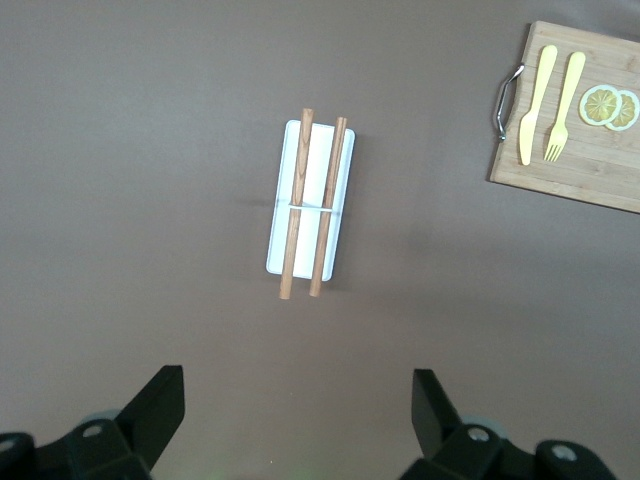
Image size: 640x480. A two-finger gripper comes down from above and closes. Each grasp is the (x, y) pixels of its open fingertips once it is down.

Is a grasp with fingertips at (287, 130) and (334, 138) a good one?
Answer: No

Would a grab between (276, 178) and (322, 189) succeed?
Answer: Yes

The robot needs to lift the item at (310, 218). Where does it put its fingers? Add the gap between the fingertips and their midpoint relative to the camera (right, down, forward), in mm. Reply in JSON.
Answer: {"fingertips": [[277, 201], [337, 210]], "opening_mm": 81, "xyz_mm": [-21, -52, 521]}

